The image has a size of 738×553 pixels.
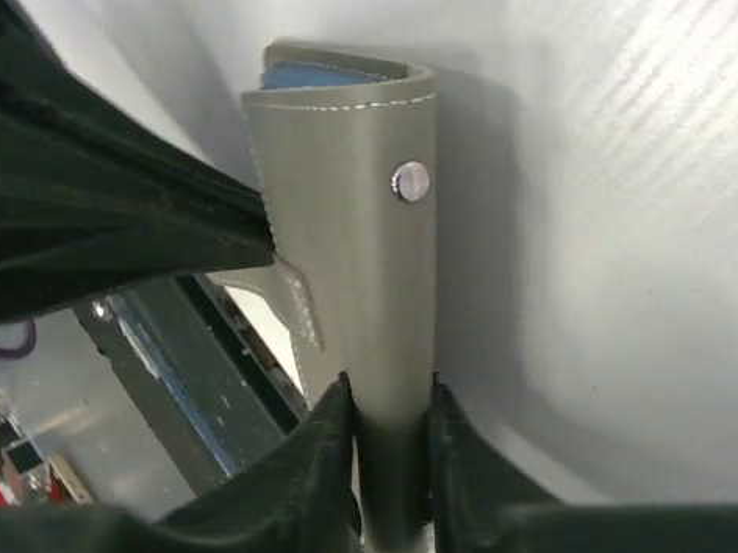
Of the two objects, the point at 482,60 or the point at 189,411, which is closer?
the point at 482,60

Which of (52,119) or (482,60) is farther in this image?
(52,119)

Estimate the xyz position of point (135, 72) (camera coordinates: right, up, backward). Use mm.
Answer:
(-76, 67, -211)

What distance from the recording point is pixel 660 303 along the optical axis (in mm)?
104

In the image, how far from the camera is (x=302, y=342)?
156mm

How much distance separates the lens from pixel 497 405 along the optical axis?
142mm

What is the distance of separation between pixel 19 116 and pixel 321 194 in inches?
2.61

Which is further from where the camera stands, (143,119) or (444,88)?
(143,119)

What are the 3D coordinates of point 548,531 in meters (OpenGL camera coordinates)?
(0.011, -0.015, -0.035)

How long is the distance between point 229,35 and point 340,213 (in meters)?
0.084

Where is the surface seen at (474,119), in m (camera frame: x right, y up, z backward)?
(0.021, 0.030, -0.120)

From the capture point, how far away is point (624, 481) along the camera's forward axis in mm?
123

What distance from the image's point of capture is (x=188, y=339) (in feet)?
0.870

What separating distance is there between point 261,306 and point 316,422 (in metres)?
0.096

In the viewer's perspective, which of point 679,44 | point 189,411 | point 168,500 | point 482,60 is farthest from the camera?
point 168,500

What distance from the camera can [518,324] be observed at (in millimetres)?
129

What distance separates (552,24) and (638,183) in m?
0.030

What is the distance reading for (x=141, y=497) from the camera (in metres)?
0.420

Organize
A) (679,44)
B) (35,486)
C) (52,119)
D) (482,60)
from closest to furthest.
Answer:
(679,44) < (482,60) < (52,119) < (35,486)

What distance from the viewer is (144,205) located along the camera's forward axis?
0.144 metres

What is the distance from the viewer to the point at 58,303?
16.7cm

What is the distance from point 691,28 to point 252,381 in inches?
7.68

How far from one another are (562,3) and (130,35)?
0.153 metres
